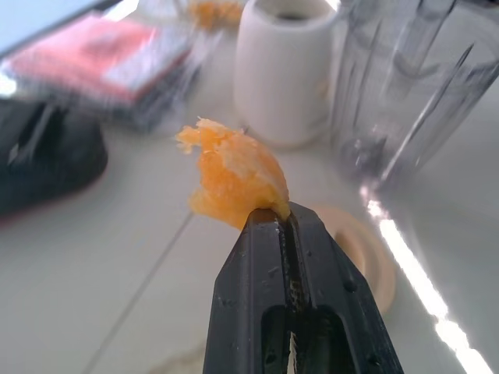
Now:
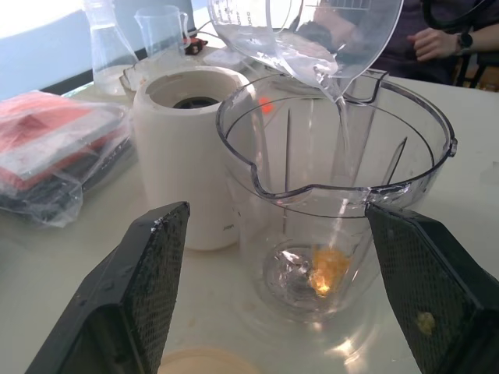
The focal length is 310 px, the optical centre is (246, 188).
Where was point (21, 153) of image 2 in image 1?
[120, 70]
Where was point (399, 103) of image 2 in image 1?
out of view
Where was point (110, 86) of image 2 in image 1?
[156, 9]
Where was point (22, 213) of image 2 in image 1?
[131, 123]
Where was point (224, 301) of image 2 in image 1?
[311, 181]
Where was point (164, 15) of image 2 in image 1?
out of view
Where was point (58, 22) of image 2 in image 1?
out of view
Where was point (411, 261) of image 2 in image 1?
on the gripper
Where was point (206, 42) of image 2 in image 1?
out of view
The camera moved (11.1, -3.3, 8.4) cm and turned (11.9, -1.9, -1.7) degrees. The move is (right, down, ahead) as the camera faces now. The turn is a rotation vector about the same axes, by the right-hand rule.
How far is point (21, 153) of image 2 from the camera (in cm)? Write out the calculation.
Match in image 1: (120, 70)
Lens distortion: small
With the camera's turn undone = (120, 70) rotated by (-11.9, 1.9, 1.7) degrees = (141, 137)
Parallax in x = 141 - 21 = 120 px
Pixels from centre = 141 - 246 = -105 px
Depth = (focal length × move right - pixels from centre × move ahead) / parallax = (310 × 11.1 - (-105) × 8.4) / 120 = (3441 - (-882)) / 120 = 4323 / 120 = 36.0 cm
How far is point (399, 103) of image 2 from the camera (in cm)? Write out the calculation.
Match in image 1: out of view, so can't triangulate
Depth by eye ≈ 19.6 cm
